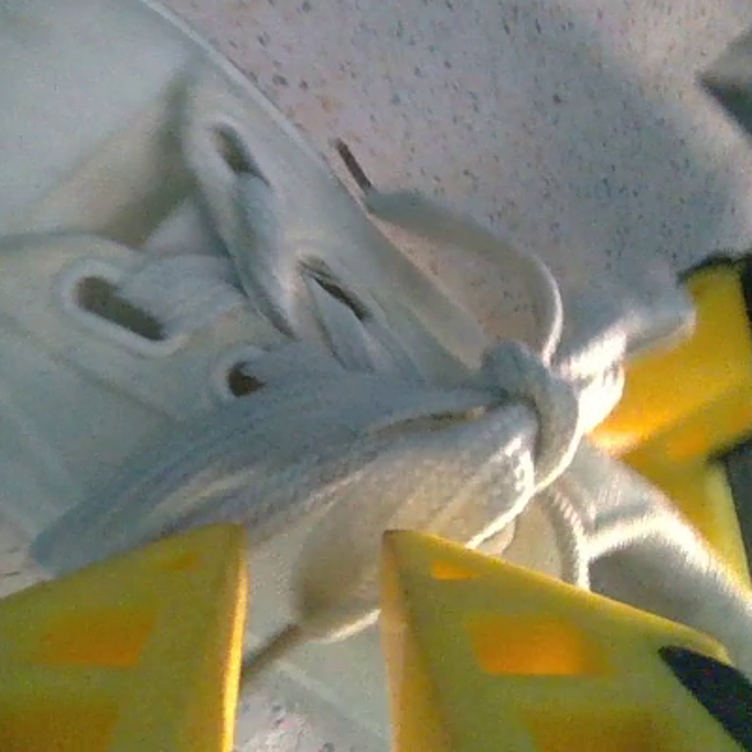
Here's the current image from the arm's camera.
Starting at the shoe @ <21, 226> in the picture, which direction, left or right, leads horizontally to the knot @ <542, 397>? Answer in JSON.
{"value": "right"}

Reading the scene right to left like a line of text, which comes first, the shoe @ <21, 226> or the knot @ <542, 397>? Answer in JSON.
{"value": "the knot"}

